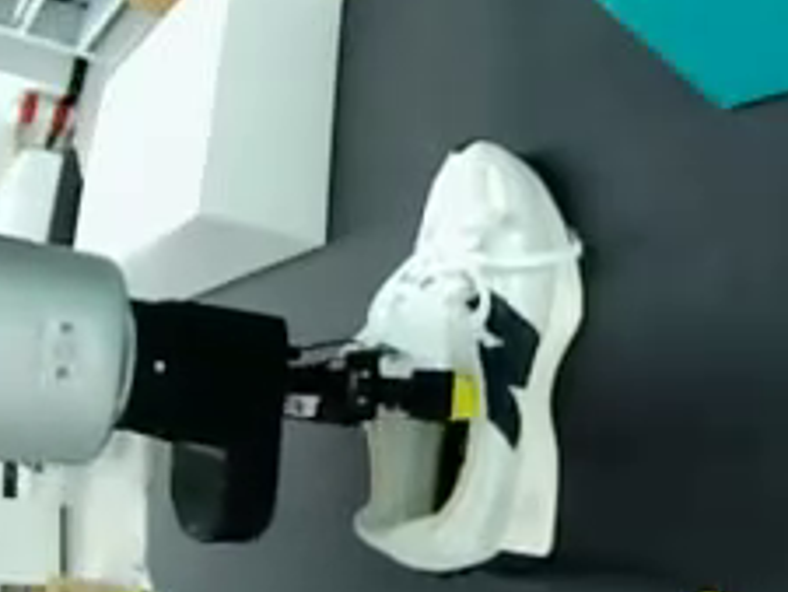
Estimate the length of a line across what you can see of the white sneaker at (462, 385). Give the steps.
True span ~ 27.5 cm
Edge pixels: (440, 568), (492, 144)
Span in the image = sqrt((492 - 440)**2 + (568 - 144)**2) = 427 px
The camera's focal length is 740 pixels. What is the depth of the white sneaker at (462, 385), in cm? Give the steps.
Depth = focal length * true span / span in the image = 740 * 27.5 / 427 = 47.7 cm
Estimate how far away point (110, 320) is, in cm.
28.1
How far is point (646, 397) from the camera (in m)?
0.436
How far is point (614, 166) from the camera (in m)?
0.474
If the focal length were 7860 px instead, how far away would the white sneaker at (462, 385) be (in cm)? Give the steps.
Depth = focal length * true span / span in the image = 7860 * 27.5 / 427 = 506.2 cm
